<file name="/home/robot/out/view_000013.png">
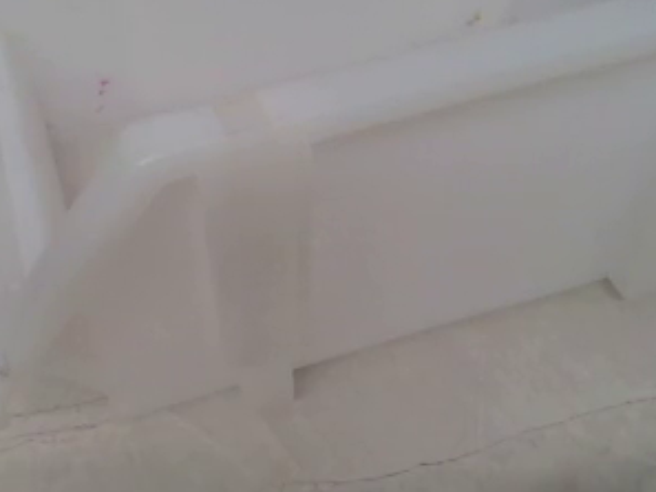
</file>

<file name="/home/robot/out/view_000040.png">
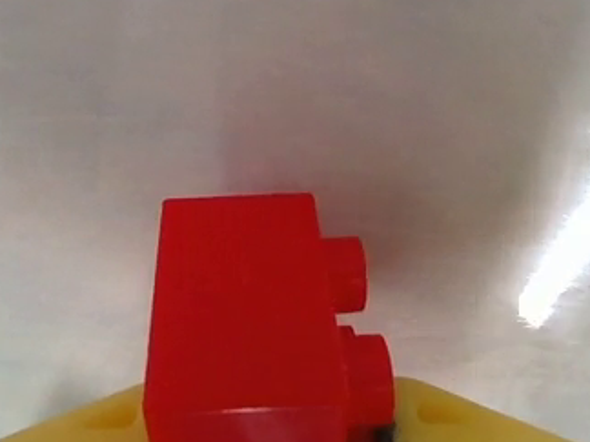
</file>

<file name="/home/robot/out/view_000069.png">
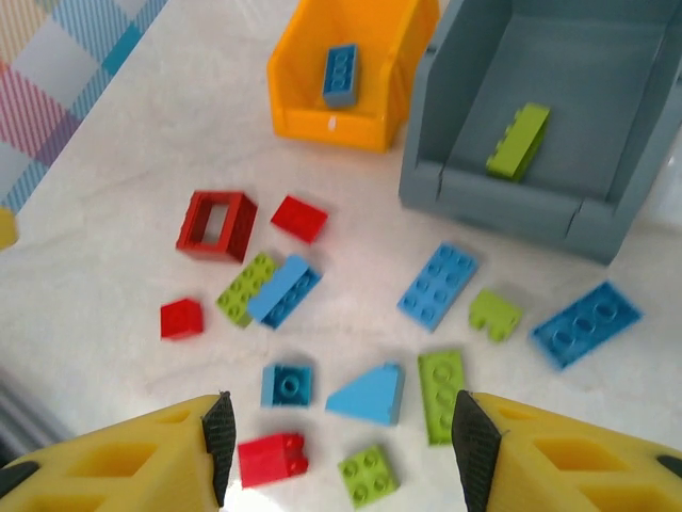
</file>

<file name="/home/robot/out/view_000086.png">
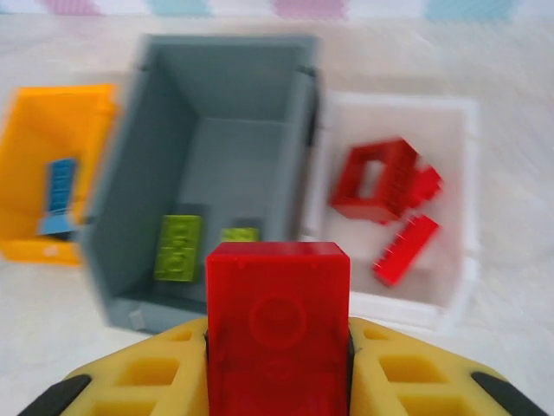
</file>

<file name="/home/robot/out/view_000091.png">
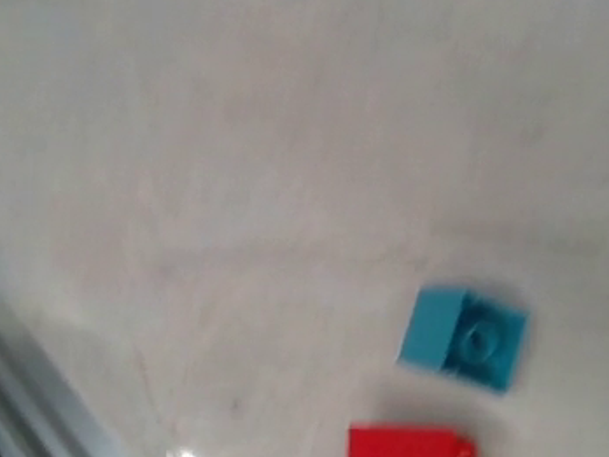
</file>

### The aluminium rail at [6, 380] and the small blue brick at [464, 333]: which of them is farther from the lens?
The aluminium rail.

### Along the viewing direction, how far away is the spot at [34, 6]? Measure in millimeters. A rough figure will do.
411 millimeters.

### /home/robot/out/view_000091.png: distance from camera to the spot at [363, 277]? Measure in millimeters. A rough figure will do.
292 millimeters, roughly.

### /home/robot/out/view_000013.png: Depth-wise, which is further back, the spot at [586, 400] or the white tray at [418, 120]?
The spot at [586, 400], I'd say.

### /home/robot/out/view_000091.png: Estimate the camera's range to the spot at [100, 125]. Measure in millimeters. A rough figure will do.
Depth: 365 millimeters.

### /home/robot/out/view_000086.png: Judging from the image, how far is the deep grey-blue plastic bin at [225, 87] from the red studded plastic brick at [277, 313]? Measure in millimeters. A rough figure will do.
295 millimeters

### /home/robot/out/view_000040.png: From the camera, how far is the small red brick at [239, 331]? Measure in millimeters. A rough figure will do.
Depth: 75 millimeters.

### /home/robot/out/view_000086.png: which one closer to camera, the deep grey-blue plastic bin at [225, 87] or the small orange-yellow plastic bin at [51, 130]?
The deep grey-blue plastic bin is nearer the lens.

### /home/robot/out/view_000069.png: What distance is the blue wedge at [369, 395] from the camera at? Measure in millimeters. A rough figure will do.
The blue wedge at [369, 395] sits about 294 millimeters away.

